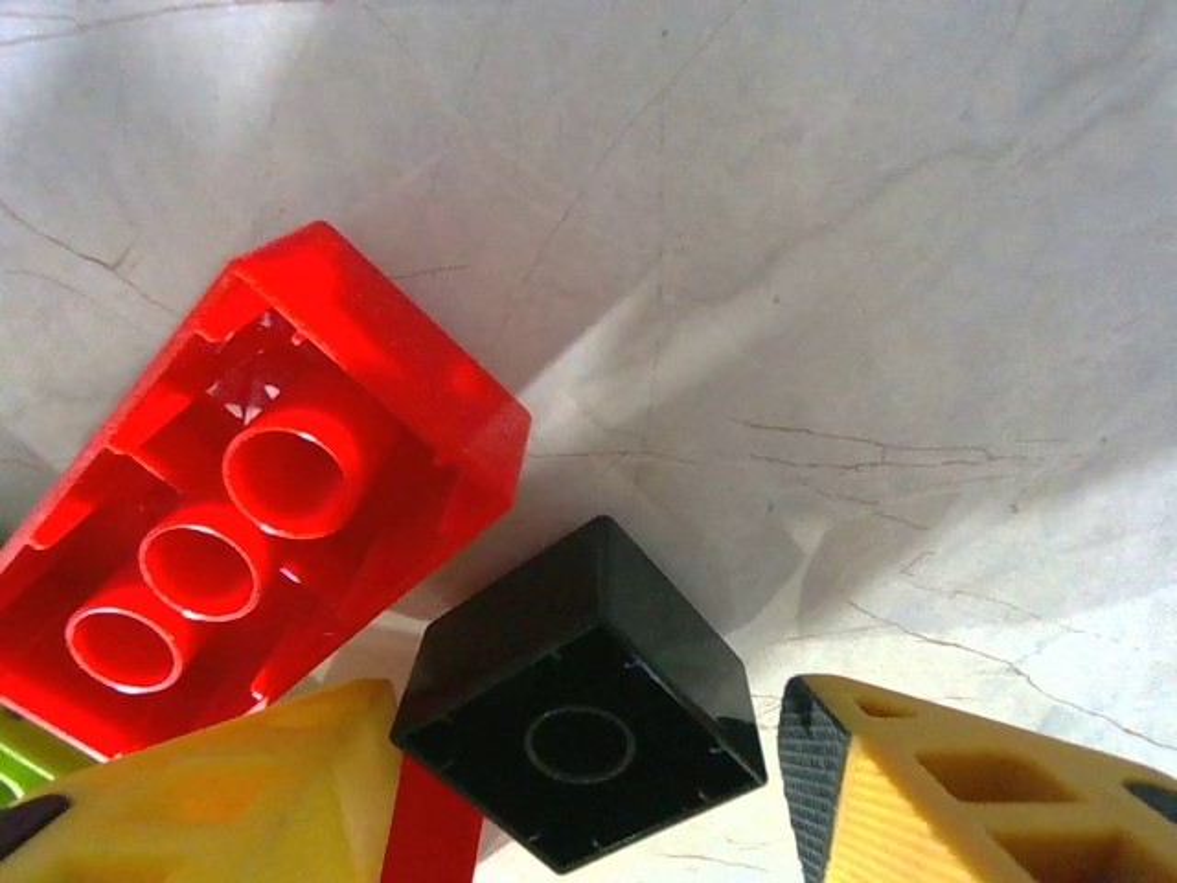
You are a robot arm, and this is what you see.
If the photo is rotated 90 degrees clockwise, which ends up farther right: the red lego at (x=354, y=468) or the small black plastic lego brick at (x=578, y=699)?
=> The red lego
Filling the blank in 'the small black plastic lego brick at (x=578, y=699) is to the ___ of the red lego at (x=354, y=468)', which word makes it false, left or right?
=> Left
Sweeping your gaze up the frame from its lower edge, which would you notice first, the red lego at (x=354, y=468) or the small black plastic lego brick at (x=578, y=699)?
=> The small black plastic lego brick
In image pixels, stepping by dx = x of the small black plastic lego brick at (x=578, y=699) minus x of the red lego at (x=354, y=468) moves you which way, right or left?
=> Right
